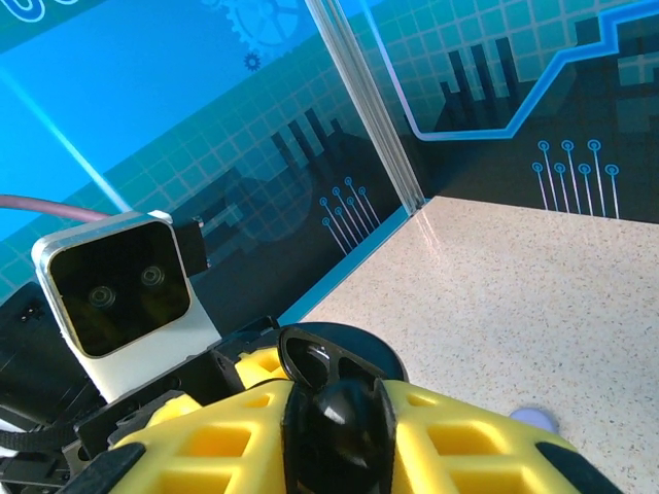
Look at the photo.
more remote of the point at 136,397 and the point at 529,56 ... The point at 529,56
more remote of the point at 449,273 and the point at 349,101 ... The point at 349,101
more remote of the point at 84,159 and the point at 340,96 ... The point at 340,96
the point at 128,394 depth value ... 15.1 cm
3D distance between the point at 340,96 and the point at 529,56 ... 37.4 cm
